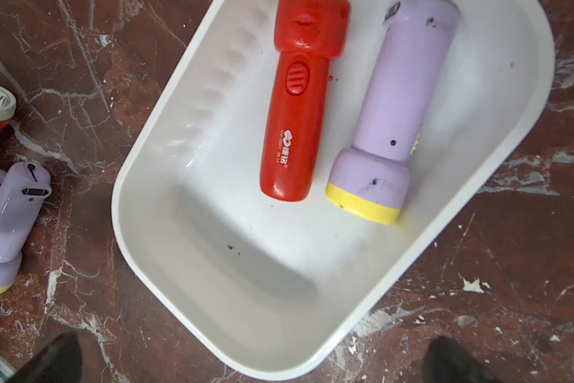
Operator: Discarding the one that sits higher in the picture, which of the red flashlight at pixel <313, 13> or the lavender flashlight at pixel <368, 176> is kept?
Robot: the lavender flashlight
Operator: Discarding the one that sits higher in the picture, which of the lavender flashlight at pixel <368, 176> or the red flashlight at pixel <313, 13> is kept?
Robot: the lavender flashlight
